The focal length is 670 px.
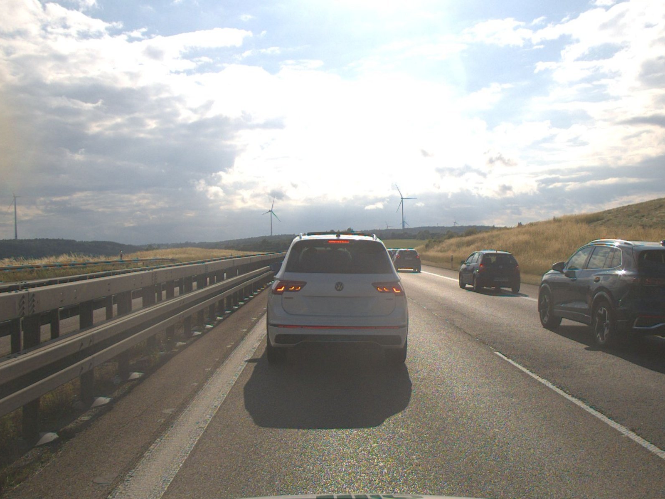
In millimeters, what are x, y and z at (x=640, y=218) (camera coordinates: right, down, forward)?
(32419, -3083, 70581)

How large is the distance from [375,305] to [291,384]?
52.0 inches

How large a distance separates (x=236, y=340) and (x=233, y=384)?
3.37 metres

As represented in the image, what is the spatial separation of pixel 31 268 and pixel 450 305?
27.5m

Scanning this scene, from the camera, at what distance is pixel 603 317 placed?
10.7 meters

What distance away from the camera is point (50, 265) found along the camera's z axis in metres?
39.5

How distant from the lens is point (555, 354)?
9697 millimetres

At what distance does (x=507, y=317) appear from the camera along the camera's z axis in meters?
14.5

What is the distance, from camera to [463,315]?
15.0m

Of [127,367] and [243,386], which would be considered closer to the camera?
[243,386]

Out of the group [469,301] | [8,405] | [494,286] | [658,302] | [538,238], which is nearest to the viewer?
[8,405]

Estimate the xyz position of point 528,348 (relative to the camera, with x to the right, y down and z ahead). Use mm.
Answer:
(2985, 1433, 10208)

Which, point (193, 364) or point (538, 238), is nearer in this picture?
point (193, 364)

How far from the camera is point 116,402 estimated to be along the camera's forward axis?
709cm

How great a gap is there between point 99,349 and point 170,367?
107 inches

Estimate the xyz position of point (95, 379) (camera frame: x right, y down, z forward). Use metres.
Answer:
(-2.48, 1.30, 7.03)

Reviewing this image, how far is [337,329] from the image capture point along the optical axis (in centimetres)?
783

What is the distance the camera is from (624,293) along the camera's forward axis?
9.75 m

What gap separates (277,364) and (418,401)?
2372 millimetres

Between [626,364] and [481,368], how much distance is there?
2.02 metres

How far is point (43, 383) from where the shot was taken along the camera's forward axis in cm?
478

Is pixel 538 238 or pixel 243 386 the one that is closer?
pixel 243 386

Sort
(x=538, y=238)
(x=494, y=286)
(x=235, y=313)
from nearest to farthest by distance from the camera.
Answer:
(x=235, y=313) < (x=494, y=286) < (x=538, y=238)
